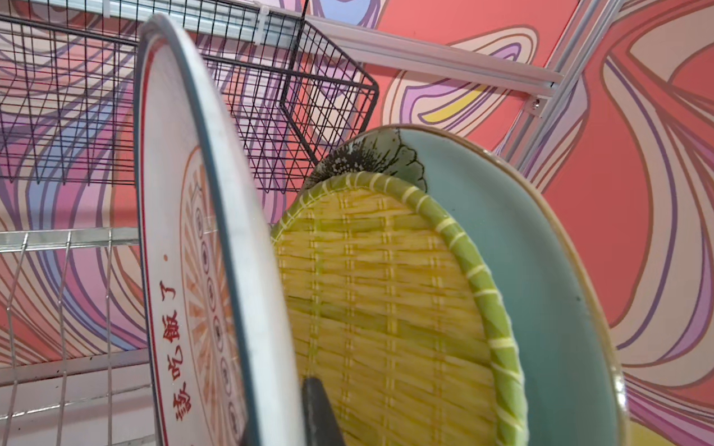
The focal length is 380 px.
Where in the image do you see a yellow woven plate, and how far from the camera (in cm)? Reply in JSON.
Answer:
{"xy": [379, 314], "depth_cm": 19.3}

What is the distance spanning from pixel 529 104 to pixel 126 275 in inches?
24.47

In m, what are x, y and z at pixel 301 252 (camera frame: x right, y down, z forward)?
(-0.037, 0.016, 0.234)

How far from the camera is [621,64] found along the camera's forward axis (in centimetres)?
54.4

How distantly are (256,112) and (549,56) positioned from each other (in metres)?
0.431

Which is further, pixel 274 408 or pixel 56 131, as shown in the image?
pixel 56 131

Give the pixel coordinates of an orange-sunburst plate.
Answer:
(198,256)

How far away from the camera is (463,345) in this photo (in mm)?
153

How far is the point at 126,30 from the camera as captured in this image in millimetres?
309

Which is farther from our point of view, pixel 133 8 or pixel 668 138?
pixel 668 138

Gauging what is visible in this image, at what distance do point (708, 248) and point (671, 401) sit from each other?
0.171 metres

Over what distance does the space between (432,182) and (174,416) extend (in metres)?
0.167

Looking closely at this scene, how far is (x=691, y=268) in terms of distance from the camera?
506 millimetres

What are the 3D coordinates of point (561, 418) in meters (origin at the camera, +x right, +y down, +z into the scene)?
(0.059, 0.054, 0.135)

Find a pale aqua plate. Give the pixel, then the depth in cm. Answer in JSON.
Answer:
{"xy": [543, 286], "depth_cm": 13.9}

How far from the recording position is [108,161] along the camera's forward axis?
370 mm

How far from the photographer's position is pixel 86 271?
1.406 ft

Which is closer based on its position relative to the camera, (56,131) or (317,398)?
(317,398)

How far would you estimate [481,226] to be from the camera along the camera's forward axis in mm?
160

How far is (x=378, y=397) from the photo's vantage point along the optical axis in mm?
186
